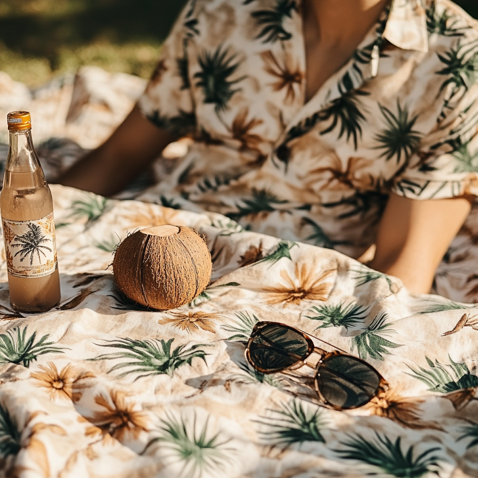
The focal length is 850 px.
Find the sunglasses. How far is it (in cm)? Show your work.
Position in the image: (330, 369)
Edge pixels: (250, 336), (377, 394)
Span in the image = √((377 − 250)² + (394 − 336)²) = 140 px
Physical span ≈ 13.5 cm
Depth = focal length × physical span ÷ span in the image = 850 × 13.5 ÷ 140 = 82.0 cm
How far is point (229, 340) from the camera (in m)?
0.855
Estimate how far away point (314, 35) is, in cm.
119.4
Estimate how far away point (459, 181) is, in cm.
110.3
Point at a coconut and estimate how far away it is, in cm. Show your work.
Position in the image: (162, 266)
Edge pixels: (113, 272), (210, 260)
Span in the image = √((210 − 113)² + (272 − 260)²) = 98 px
Physical span ≈ 10.1 cm
Depth = focal length × physical span ÷ span in the image = 850 × 10.1 ÷ 98 = 87.6 cm
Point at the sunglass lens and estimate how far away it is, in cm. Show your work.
Position in the image: (347, 381)
Edge pixels: (319, 375), (377, 389)
Span in the image = √((377 − 319)² + (389 − 375)²) = 60 px
Physical span ≈ 5.7 cm
Depth = focal length × physical span ÷ span in the image = 850 × 5.7 ÷ 60 = 80.8 cm
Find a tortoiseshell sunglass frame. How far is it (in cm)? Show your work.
Position in the image: (316, 366)
Edge pixels: (250, 335), (383, 392)
Span in the image = √((383 − 250)² + (392 − 335)²) = 145 px
Physical span ≈ 14.1 cm
Depth = focal length × physical span ÷ span in the image = 850 × 14.1 ÷ 145 = 82.7 cm
